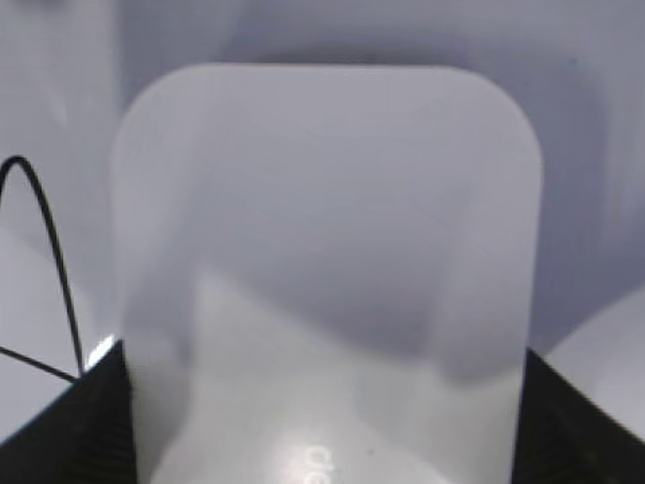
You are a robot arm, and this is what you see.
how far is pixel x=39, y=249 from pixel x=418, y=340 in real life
8 cm

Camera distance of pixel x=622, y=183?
11 cm

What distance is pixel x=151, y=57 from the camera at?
12 cm

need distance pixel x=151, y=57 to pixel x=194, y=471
7 cm

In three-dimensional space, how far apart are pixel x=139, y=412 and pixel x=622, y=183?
9 cm

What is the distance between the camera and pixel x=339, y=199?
10 cm

